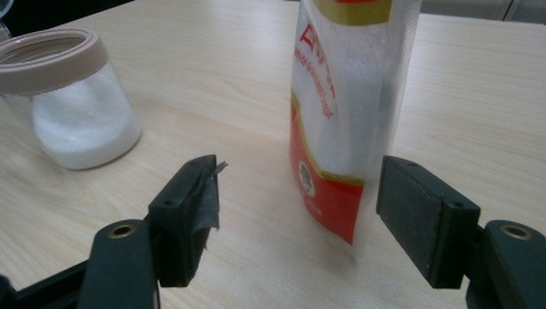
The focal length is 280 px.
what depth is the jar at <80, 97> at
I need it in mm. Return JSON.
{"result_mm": 206}
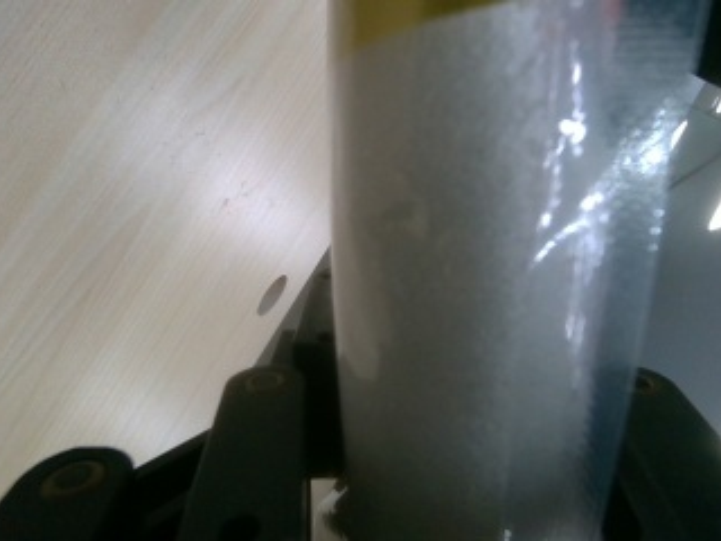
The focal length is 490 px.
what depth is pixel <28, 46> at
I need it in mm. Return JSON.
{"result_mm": 157}
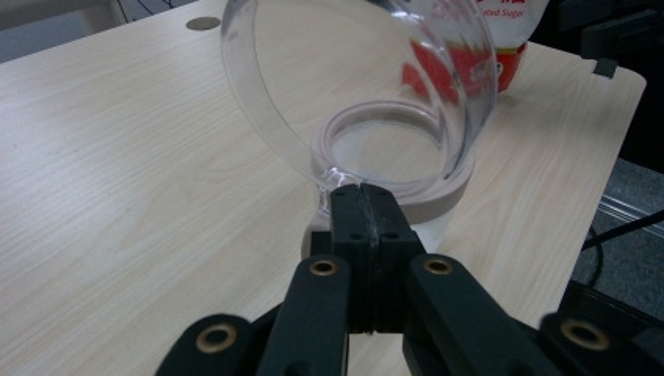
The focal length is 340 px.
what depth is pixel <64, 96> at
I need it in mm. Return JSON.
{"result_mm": 343}
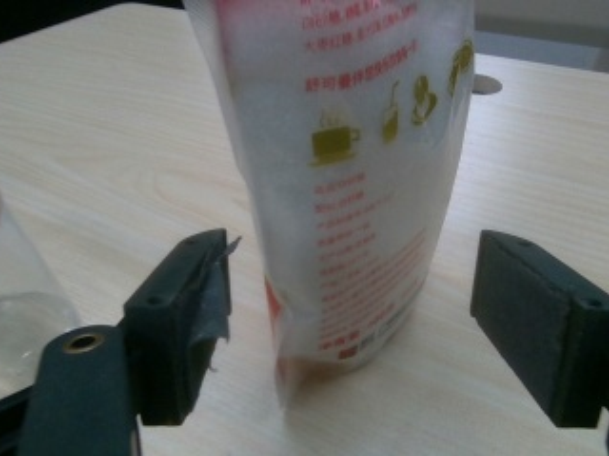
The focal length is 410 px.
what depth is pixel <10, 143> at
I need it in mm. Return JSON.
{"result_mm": 337}
